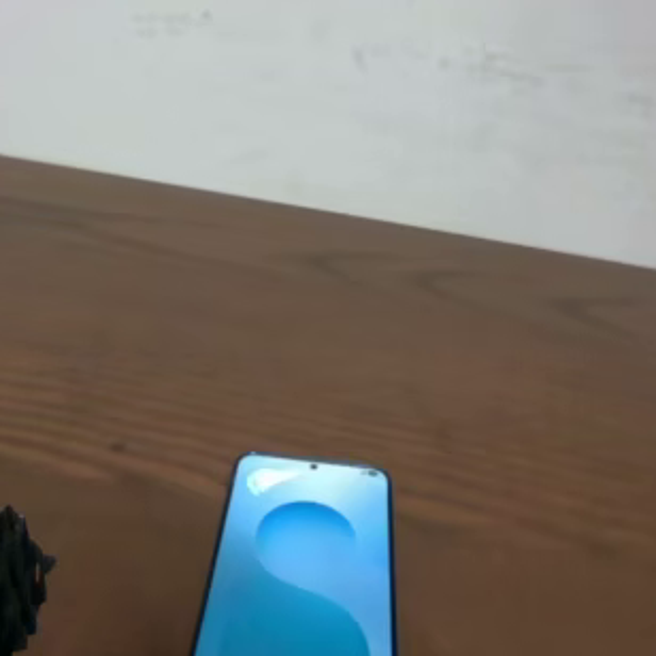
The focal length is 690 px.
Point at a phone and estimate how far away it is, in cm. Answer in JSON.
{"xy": [294, 642], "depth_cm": 25.2}
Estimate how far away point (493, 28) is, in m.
0.530
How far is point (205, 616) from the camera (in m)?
0.257
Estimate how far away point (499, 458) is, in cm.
37.0
